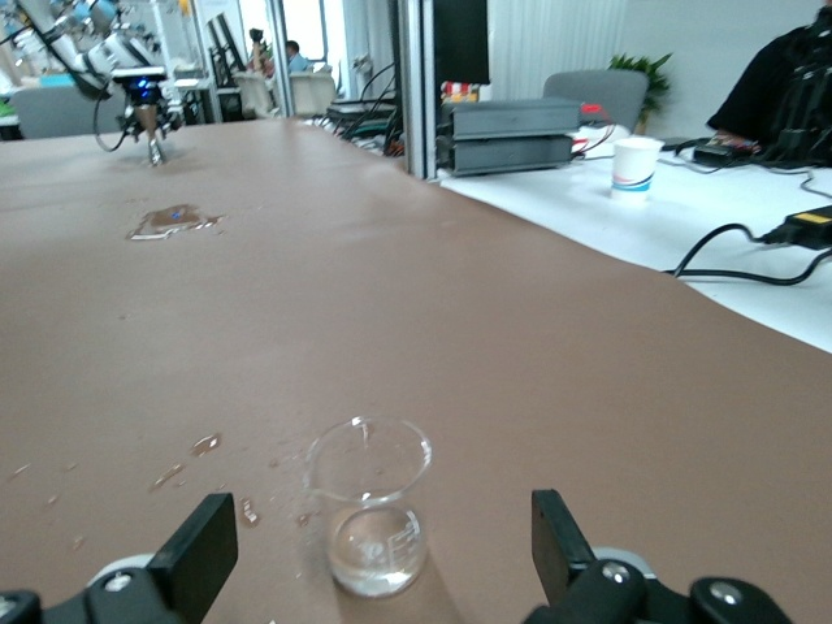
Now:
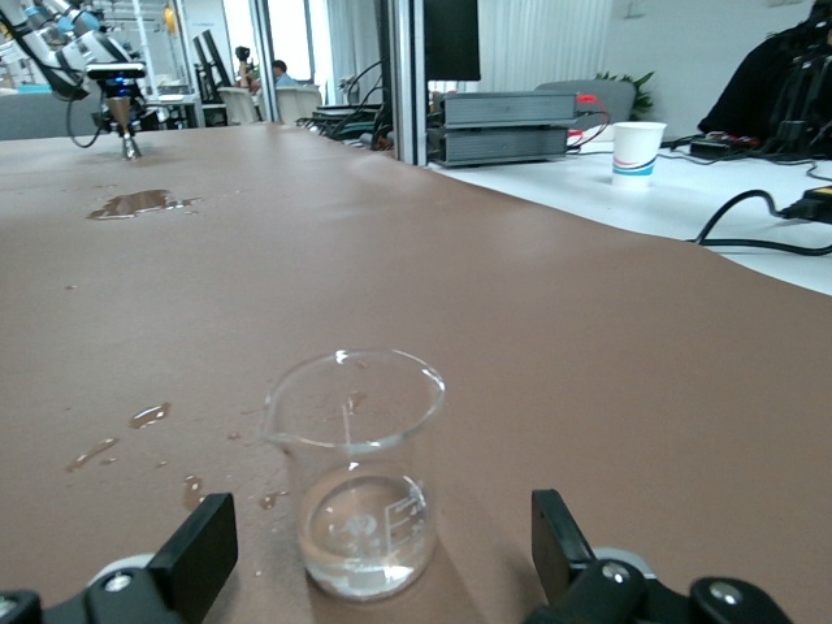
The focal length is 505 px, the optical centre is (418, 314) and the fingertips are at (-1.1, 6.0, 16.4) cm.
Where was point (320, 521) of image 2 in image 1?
[343, 539]
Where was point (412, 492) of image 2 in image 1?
[409, 525]
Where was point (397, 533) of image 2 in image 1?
[397, 553]
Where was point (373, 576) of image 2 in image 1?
[380, 582]
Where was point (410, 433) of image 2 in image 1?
[407, 489]
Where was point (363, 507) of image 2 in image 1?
[373, 535]
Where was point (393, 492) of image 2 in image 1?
[396, 520]
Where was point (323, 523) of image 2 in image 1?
[345, 540]
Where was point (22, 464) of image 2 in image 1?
[115, 486]
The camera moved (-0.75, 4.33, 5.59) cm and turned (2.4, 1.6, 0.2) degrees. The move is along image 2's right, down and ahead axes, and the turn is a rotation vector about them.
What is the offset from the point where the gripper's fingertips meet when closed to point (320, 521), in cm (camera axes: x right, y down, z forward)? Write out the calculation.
Match in image 1: (343, 539)
Lens distortion: small
Without the rotation = (343, 539) rotated by (-2.4, -1.6, -0.2) degrees = (328, 566)
Disparity in y = 566 − 521 = 45 px
Pixels from centre = 566 − 314 = 252 px
Depth = (focal length × move down − pixels from centre × move ahead) / disparity = (505 × 4.33 − 252 × 5.59) / 45 = (2186.65 − 1408.68) / 45 = 777.97 / 45 = 17.3 cm
Right of the camera = (x − centre x) × depth / focal length = (320 − 418) × 17.3 / 505 = -3.4 cm
Down from the camera = (y − centre y) × depth / focal length = (521 − 314) × 17.3 / 505 = 7.1 cm
Offset = (right, down, depth) − fingertips = (-3.4, 7.1, 17.3) − (-1.1, 6.0, 16.4) = (-2.3, 1.1, 0.9) cm
Would the fingertips close on that exact spot? maybe
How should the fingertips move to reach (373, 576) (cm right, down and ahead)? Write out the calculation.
Match in image 1: (380, 582)
Lens distortion: small
Without the rotation = (380, 582) rotated by (-2.4, -1.6, -0.2) degrees = (366, 611)
Disparity in y = 611 − 576 = 35 px
Pixels from centre = 611 − 314 = 297 px
Depth = (focal length × move down − pixels from centre × move ahead) / disparity = (505 × 4.33 − 297 × 5.59) / 35 = (2186.65 − 1660.23) / 35 = 526.42 / 35 = 15.0 cm
Right of the camera = (x − centre x) × depth / focal length = (373 − 418) × 15.0 / 505 = -1.3 cm
Down from the camera = (y − centre y) × depth / focal length = (576 − 314) × 15.0 / 505 = 7.8 cm
Offset = (right, down, depth) − fingertips = (-1.3, 7.8, 15.0) − (-1.1, 6.0, 16.4) = (-0.2, 1.8, -1.4) cm
Would the fingertips close on that exact spot? maybe
